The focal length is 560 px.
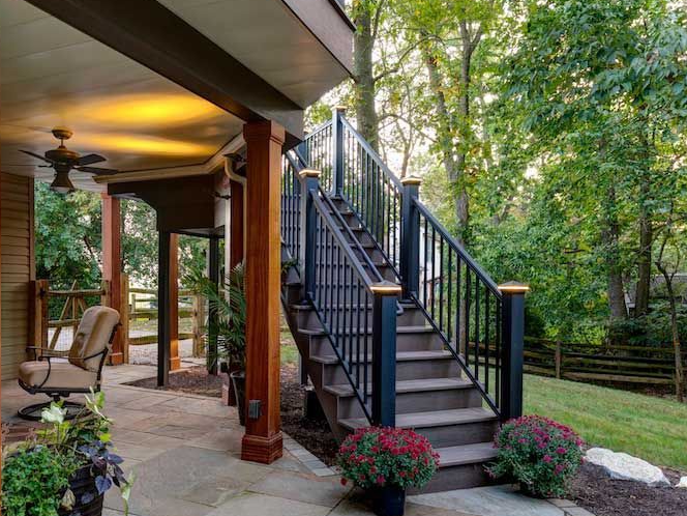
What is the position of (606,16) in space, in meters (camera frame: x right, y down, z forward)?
(2.39, -2.22, 5.74)

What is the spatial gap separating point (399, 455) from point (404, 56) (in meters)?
9.32

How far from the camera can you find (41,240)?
12.0 metres

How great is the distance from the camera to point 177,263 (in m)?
7.13

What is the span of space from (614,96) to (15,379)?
7502mm

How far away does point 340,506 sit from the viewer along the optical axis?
10.4 feet

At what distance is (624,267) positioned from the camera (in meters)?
9.86

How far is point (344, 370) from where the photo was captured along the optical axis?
13.1 feet

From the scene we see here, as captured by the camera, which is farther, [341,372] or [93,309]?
[93,309]

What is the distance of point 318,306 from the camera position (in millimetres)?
4592

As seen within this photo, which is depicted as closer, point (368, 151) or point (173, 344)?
point (368, 151)

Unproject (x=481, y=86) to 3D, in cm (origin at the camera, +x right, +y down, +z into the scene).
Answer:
(252, -320, 1130)

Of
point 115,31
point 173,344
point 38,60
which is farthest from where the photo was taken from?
point 173,344

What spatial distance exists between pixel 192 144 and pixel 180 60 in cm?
296

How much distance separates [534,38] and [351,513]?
5.27 meters

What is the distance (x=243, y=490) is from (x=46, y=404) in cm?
289

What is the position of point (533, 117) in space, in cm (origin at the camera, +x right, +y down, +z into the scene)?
(199, -148, 647)

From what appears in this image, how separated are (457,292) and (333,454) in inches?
59.6

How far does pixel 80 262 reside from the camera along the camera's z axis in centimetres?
1271

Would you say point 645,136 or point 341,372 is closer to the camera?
point 341,372

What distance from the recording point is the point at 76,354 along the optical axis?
509 centimetres

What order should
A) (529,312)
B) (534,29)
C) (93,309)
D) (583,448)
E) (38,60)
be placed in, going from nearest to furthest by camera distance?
(38,60), (583,448), (93,309), (534,29), (529,312)

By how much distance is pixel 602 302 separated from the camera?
1102 centimetres
